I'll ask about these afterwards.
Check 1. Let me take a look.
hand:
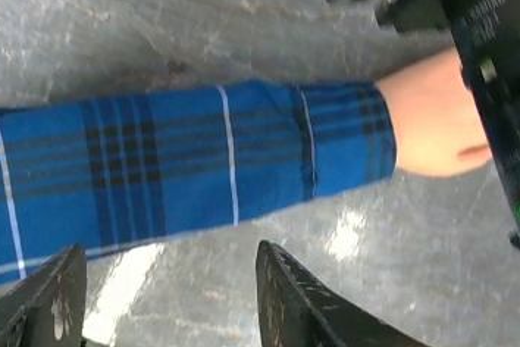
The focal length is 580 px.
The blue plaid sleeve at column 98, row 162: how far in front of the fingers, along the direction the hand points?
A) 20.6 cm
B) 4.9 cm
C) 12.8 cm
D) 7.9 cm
C) 12.8 cm
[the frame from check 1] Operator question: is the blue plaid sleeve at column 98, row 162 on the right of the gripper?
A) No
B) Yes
A) No
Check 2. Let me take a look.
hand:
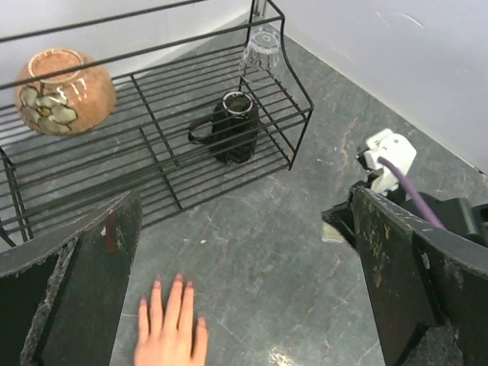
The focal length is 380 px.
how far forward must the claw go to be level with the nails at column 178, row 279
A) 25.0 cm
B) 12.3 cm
B) 12.3 cm
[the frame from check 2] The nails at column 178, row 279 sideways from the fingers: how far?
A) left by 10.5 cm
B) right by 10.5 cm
A) left by 10.5 cm
